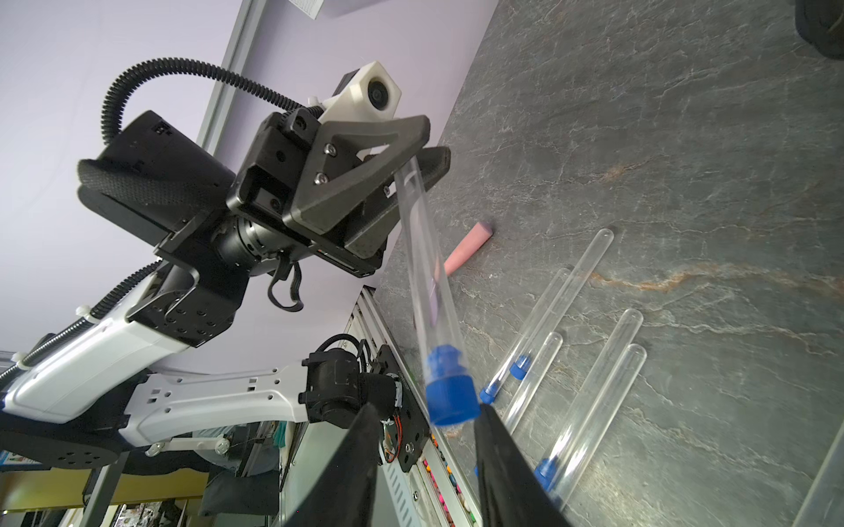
Robot, is the test tube seen at column 564, row 288 under 36cm from your finger tips?
Answer:
Yes.
